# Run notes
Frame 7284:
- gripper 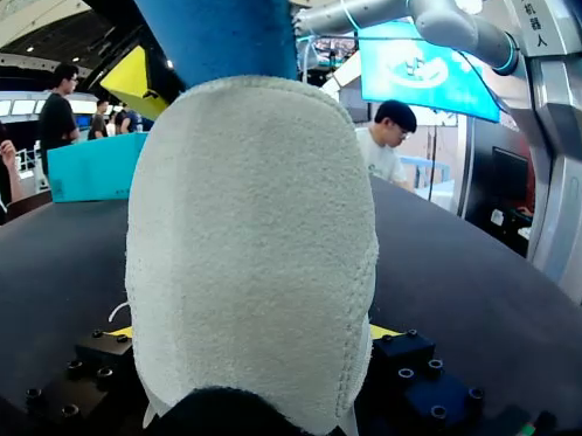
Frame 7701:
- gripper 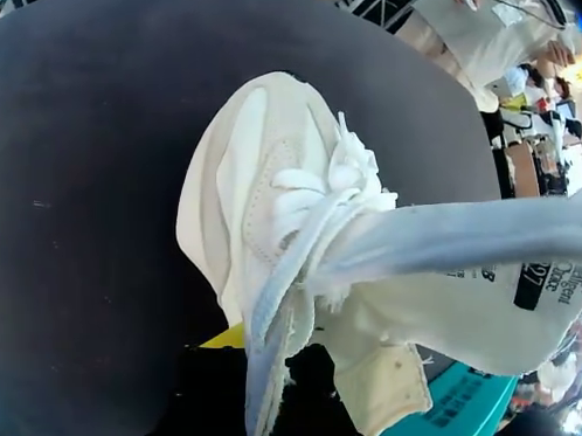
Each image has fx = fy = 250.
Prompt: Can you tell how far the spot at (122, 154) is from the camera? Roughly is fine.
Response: 16 cm.

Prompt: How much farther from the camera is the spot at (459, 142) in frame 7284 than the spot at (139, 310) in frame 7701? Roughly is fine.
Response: 143 cm.

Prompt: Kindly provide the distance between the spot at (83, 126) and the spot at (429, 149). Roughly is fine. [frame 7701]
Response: 44 cm.

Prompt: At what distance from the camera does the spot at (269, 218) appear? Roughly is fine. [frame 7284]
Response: 5 cm.

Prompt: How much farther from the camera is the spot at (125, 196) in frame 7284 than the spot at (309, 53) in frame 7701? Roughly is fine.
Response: 17 cm.

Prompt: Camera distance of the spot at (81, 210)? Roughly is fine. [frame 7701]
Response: 14 cm.

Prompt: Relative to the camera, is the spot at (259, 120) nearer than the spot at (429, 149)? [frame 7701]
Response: Yep.

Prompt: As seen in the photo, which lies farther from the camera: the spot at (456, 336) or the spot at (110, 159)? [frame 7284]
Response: The spot at (110, 159).

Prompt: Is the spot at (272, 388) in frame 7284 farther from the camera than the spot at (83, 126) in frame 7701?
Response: Nope.

